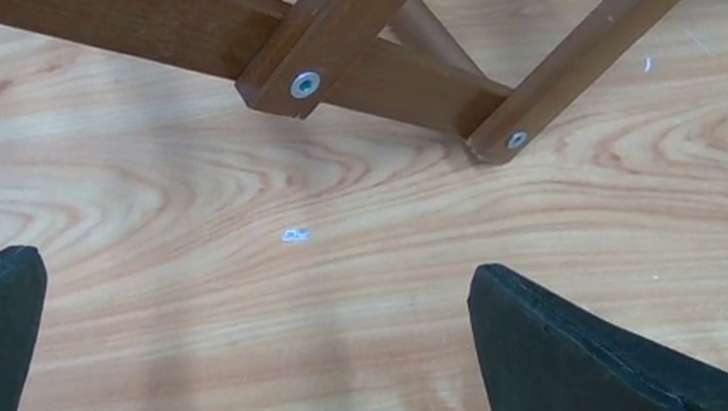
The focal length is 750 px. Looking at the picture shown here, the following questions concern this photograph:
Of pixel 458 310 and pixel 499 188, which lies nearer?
pixel 458 310

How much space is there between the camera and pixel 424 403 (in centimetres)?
22.1

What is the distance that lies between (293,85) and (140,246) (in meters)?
0.106

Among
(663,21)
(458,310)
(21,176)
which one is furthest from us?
(663,21)

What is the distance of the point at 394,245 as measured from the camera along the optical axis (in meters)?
0.247

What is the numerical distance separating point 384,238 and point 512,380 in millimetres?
117

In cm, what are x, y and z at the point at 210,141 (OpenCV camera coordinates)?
(-5.6, -2.3, 26.6)

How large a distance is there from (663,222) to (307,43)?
148 mm

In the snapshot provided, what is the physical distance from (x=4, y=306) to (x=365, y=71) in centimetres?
11.0

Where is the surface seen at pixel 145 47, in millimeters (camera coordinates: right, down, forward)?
(-44, -32, 145)

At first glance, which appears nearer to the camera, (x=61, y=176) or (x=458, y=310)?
(x=458, y=310)

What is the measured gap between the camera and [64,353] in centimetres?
22.5

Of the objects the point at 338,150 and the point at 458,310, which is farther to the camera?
the point at 338,150

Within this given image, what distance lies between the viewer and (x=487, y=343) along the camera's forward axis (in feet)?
0.484

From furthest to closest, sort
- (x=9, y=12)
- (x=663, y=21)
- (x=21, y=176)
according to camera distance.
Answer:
(x=663, y=21)
(x=21, y=176)
(x=9, y=12)

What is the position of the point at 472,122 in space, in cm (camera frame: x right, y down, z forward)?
(3.4, -2.7, 24.6)

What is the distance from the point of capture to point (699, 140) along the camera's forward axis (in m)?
0.270

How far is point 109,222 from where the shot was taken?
0.248 meters

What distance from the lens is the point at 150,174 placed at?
0.258 metres

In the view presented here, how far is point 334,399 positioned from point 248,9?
0.120 m

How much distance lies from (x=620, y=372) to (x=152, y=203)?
7.45 inches

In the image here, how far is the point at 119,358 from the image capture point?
8.84 inches

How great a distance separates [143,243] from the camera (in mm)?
245
